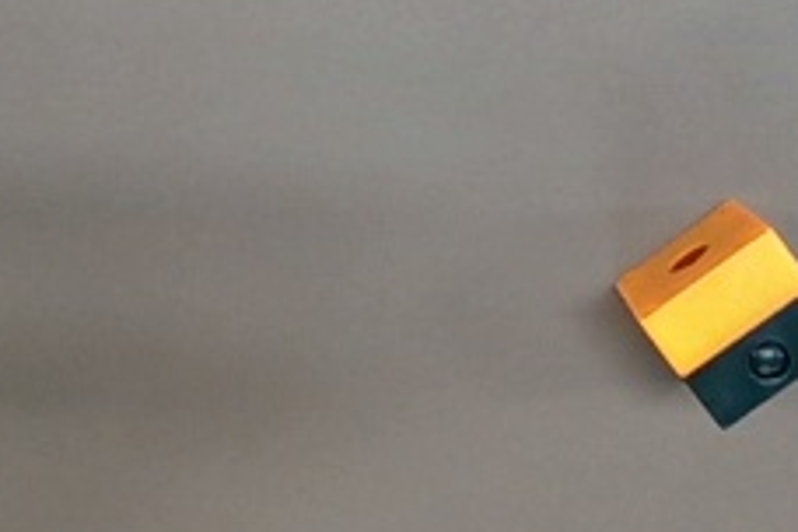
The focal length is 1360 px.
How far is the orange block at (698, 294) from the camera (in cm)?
59.1
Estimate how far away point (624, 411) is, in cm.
68.6
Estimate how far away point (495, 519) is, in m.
0.700
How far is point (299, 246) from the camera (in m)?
0.678
